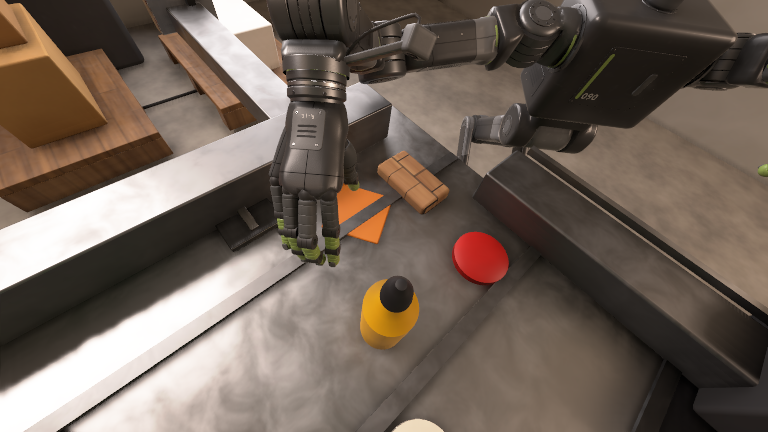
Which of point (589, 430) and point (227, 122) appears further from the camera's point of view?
point (227, 122)

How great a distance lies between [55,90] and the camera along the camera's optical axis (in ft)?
4.39

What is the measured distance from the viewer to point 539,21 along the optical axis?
1.790ft

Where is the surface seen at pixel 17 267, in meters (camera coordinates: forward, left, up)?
(0.349, 0.452, -0.064)

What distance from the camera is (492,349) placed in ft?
1.45

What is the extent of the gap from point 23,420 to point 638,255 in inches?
34.81

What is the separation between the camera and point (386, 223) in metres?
0.54

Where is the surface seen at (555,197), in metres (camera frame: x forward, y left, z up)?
(0.517, -0.313, 0.034)

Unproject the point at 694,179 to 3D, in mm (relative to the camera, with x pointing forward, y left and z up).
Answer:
(2089, -2291, 269)

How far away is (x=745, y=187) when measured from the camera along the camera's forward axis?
2.10 m

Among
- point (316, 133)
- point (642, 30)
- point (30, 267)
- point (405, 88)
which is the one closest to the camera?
point (316, 133)

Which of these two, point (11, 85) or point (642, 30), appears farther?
point (11, 85)

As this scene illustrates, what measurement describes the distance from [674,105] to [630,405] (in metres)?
2.96

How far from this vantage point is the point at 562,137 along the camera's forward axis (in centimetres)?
84.5

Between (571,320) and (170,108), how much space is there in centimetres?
245.2

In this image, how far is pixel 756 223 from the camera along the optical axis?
191.4 cm

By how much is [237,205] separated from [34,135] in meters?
1.76

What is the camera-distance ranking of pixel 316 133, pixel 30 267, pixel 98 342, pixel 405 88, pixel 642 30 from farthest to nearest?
pixel 405 88
pixel 642 30
pixel 98 342
pixel 30 267
pixel 316 133

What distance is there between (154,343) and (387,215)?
0.41 m

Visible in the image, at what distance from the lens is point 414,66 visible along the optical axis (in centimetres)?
54.8

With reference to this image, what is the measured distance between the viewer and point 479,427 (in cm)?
38.6

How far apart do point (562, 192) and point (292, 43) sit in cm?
50.6
